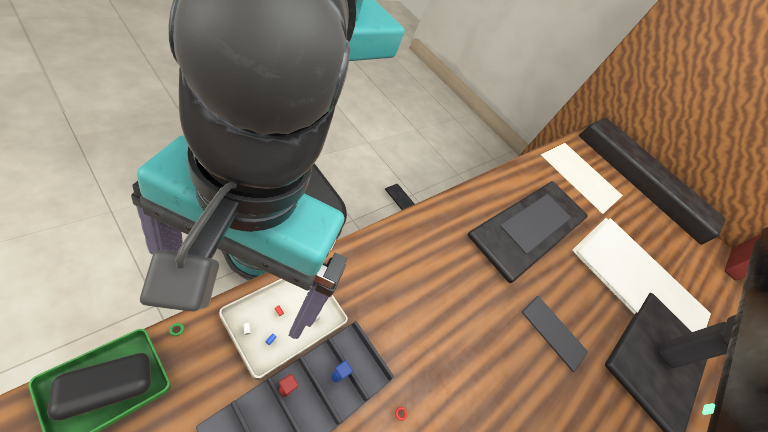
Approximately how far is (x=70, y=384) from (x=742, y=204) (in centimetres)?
196.3

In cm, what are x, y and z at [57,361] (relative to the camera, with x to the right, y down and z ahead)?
(-99.6, 44.4, 108.0)

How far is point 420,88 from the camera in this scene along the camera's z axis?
285.1 cm

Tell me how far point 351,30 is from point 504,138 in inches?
109.96

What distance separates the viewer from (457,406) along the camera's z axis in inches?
25.09

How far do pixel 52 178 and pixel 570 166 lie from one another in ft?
6.57

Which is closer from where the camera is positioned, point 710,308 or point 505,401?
point 505,401

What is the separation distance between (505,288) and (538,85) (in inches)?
89.10

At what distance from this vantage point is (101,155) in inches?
60.16

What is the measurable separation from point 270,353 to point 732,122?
1.69 meters

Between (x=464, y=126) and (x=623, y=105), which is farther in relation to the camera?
(x=464, y=126)

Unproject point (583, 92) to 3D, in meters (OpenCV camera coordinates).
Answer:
(0.895, -0.554, 1.587)

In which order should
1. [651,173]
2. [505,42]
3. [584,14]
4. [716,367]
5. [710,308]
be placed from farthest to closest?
[505,42] > [584,14] > [651,173] > [710,308] > [716,367]

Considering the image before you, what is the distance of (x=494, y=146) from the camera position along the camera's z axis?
273.1cm

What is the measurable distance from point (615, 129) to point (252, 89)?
1749 mm

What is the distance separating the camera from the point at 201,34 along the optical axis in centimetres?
12.9

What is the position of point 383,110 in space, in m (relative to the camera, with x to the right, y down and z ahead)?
(-0.004, -0.740, 2.484)

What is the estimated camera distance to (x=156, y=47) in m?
2.04

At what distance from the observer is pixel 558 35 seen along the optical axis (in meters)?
2.41

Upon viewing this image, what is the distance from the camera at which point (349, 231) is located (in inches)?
69.33

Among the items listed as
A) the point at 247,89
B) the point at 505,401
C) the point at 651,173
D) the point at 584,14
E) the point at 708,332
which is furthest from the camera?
the point at 584,14

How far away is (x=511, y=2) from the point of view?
2.56 metres

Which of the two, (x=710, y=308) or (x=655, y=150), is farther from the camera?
(x=655, y=150)
